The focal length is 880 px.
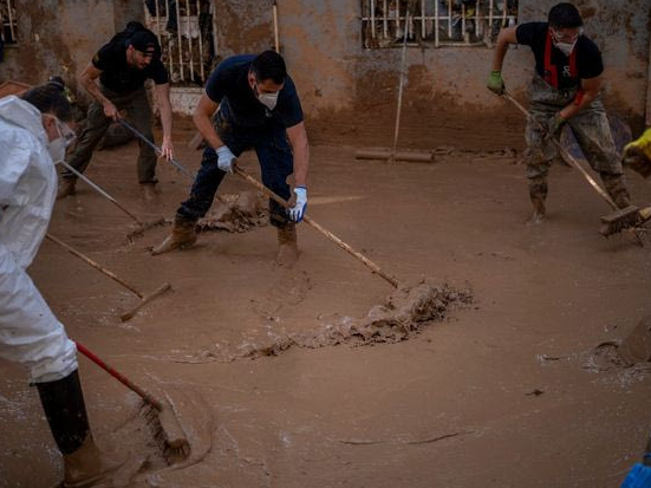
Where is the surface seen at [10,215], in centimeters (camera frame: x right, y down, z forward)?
(-114, -10, 317)

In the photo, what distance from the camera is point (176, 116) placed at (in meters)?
10.1

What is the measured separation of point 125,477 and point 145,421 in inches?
19.5

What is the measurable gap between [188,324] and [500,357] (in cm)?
177

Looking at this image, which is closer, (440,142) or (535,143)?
(535,143)

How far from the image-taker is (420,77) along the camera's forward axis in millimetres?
8980

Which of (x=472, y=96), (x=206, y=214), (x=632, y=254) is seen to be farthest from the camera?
(x=472, y=96)

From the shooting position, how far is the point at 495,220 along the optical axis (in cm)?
683

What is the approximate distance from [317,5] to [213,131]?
12.5 ft

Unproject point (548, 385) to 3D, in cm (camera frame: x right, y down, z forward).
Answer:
(103, 65, 407)

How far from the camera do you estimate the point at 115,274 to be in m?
5.69

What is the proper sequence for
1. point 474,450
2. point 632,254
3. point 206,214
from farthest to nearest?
point 206,214 → point 632,254 → point 474,450

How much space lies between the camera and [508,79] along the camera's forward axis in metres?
8.57

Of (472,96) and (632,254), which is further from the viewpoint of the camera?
(472,96)

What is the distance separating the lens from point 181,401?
4.06 metres

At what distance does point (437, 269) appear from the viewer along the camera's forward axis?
19.0 ft

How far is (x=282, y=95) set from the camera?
5.50 m

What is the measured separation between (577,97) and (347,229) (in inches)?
75.3

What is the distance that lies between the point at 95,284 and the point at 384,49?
452 cm

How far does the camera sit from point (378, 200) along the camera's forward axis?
752 centimetres

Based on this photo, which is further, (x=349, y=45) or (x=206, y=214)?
(x=349, y=45)

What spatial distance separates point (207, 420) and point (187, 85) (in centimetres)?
667

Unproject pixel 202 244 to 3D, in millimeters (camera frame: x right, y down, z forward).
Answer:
(-909, 0, 6501)
